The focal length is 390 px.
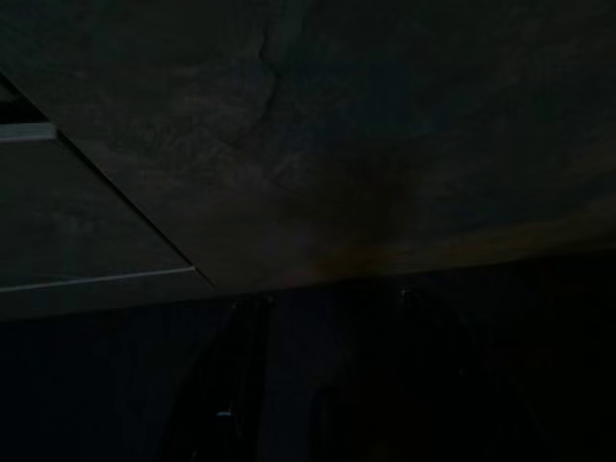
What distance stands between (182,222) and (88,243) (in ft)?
0.221

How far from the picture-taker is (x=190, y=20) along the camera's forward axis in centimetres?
8.8

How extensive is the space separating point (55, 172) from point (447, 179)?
185 mm

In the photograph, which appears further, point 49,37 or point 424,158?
point 424,158

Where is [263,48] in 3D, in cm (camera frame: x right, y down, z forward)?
(-1.3, -4.7, 9.9)

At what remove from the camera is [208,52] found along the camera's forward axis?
0.098 m

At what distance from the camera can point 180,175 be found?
16.3 centimetres

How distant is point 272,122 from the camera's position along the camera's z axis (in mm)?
134

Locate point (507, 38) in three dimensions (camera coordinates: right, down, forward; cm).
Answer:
(5.5, -5.5, 10.8)

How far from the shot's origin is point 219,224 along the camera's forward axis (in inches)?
9.36

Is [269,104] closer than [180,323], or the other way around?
[269,104]

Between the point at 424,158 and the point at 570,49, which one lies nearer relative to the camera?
the point at 570,49

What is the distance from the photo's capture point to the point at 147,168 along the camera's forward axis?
154 millimetres

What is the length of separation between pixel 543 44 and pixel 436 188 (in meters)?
0.116

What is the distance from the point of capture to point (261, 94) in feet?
0.386

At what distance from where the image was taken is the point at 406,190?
221 millimetres

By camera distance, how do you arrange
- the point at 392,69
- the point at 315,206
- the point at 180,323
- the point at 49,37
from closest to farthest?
the point at 49,37, the point at 392,69, the point at 315,206, the point at 180,323

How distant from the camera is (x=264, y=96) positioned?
4.68 inches

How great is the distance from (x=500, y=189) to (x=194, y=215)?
0.187 m

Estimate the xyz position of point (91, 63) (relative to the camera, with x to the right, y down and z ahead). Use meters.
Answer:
(-0.056, -0.043, 0.096)

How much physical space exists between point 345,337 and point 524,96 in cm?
59.2

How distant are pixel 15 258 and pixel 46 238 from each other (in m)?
0.057

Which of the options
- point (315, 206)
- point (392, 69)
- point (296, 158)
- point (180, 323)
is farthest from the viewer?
point (180, 323)
